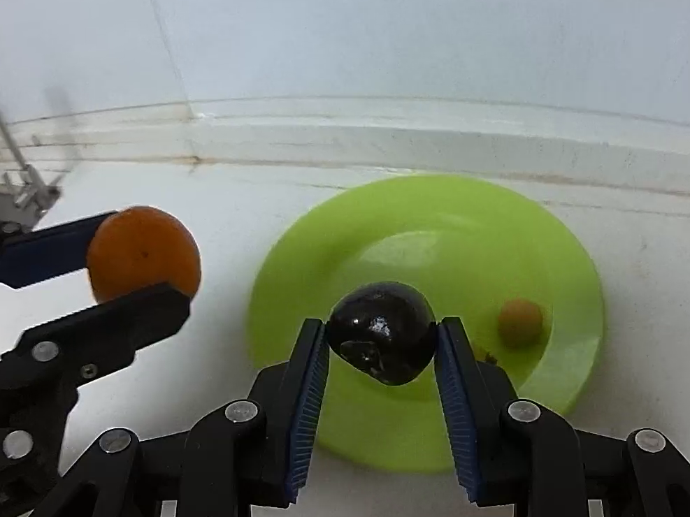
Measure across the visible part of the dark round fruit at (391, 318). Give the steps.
True size ~ 2.5 cm
Endpoints: (362, 371), (409, 286)
Size in pixels = sqrt((409 - 362)**2 + (371 - 286)**2) = 97 px
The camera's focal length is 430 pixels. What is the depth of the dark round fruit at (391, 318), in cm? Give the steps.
Depth = focal length * true size / size in pixels = 430 * 2.5 / 97 = 11.1 cm
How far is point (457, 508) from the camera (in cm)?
17.2
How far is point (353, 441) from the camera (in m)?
0.189
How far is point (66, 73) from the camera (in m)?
0.387
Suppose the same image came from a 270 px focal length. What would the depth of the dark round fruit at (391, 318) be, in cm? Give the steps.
Depth = focal length * true size / size in pixels = 270 * 2.5 / 97 = 7.0 cm
